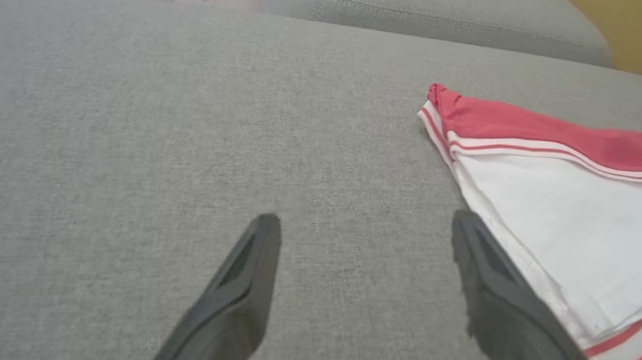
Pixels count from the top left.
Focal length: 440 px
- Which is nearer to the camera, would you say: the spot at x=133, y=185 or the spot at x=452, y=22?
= spot at x=133, y=185
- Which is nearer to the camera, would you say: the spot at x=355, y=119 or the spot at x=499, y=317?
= spot at x=499, y=317
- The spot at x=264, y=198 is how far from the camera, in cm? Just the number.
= 21.5
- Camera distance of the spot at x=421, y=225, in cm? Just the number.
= 21.8
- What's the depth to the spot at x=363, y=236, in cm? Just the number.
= 20.7
